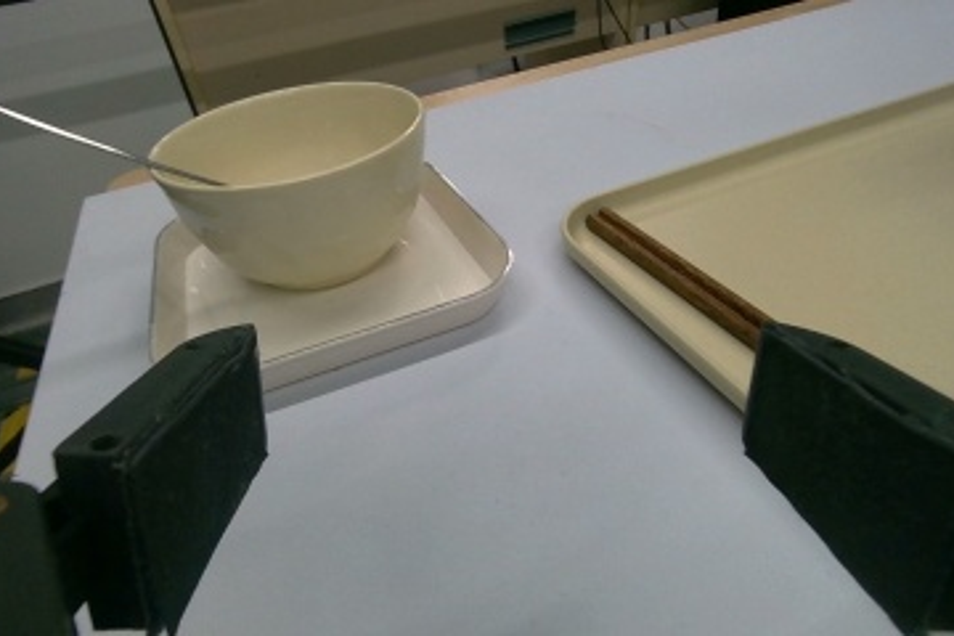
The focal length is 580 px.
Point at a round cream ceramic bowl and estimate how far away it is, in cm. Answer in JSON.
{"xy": [311, 149], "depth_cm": 30.4}
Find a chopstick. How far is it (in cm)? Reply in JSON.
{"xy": [679, 274], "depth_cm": 23.3}
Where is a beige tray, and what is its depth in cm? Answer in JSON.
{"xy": [841, 221], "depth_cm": 26.0}
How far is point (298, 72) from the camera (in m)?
1.349
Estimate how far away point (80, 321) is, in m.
0.273
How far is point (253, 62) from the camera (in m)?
1.298
